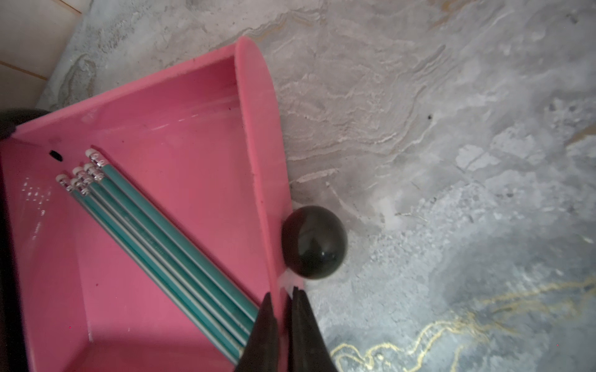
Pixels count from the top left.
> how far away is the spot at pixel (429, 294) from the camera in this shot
~112 mm
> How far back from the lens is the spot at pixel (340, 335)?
~127 mm
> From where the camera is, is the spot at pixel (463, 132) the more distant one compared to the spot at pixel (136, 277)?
nope
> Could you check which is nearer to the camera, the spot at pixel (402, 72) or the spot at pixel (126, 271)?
the spot at pixel (402, 72)
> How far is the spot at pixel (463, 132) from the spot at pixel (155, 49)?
~206 mm
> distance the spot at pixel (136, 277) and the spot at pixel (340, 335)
~158 mm
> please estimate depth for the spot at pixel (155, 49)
~156 mm
